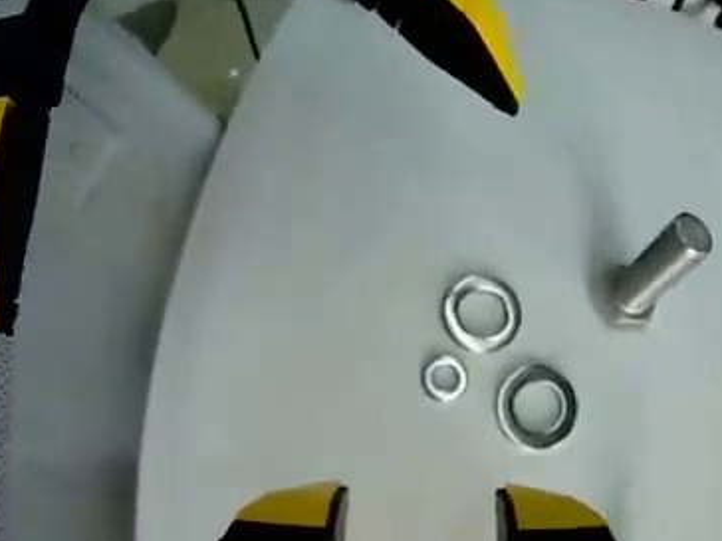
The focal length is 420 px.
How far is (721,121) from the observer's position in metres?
0.223

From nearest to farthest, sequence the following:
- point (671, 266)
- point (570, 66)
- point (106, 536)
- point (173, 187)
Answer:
point (671, 266)
point (106, 536)
point (173, 187)
point (570, 66)

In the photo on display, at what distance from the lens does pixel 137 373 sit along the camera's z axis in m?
0.197

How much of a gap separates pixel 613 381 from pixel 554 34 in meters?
0.271

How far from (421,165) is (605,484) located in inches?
7.10

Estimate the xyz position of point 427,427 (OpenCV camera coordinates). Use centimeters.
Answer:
(2.6, 6.3, 15.9)

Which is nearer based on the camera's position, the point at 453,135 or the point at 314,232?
the point at 314,232

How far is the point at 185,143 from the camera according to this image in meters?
0.235

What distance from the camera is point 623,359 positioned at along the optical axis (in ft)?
0.524

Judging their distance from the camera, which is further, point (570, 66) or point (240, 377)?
point (570, 66)

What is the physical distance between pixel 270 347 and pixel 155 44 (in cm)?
112.3

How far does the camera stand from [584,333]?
0.168m

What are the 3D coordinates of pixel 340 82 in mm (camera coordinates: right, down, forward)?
(-16, -125, 258)

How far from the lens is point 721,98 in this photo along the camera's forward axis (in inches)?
9.32

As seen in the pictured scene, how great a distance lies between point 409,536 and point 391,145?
194 mm

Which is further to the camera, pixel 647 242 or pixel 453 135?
pixel 453 135

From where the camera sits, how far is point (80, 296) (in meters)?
0.178

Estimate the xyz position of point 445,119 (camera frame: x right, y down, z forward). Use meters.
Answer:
(0.048, -0.089, 0.232)

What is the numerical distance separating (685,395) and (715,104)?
10.15 inches

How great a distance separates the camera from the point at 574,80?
245mm

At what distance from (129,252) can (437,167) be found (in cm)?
17.2

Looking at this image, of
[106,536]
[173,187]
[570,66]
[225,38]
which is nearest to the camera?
[106,536]

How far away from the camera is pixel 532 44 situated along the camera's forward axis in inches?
10.46
